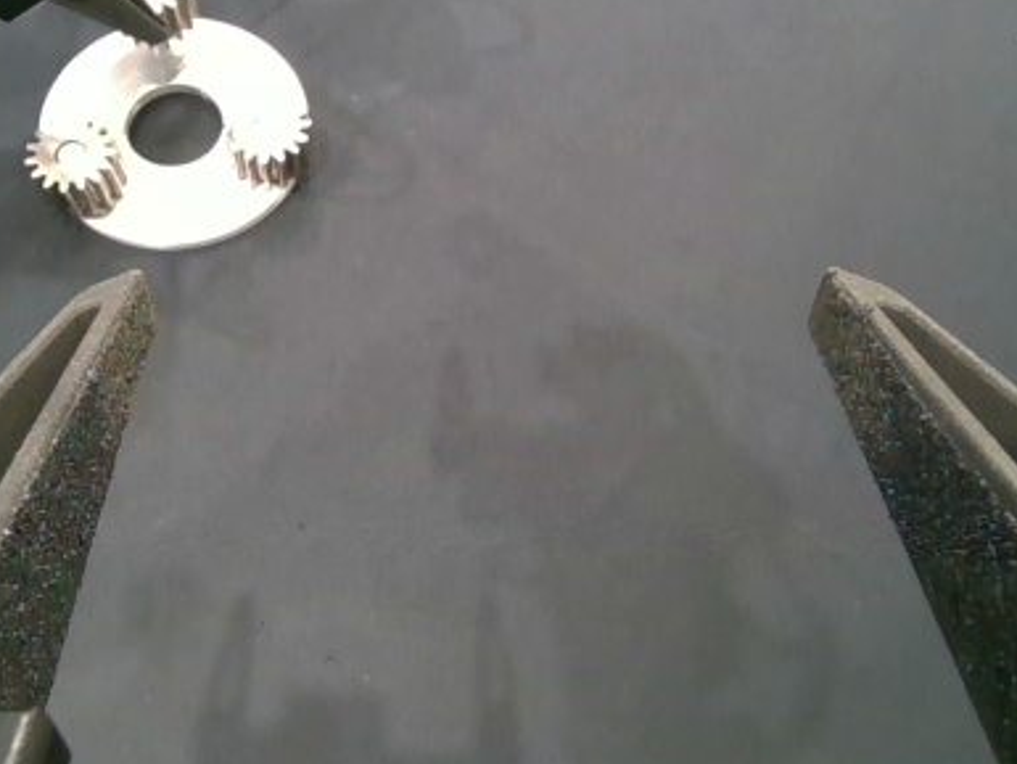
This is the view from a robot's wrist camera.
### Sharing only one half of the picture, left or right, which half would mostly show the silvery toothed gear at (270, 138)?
left

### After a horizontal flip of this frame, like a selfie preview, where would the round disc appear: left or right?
right

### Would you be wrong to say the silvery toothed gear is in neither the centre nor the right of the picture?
no

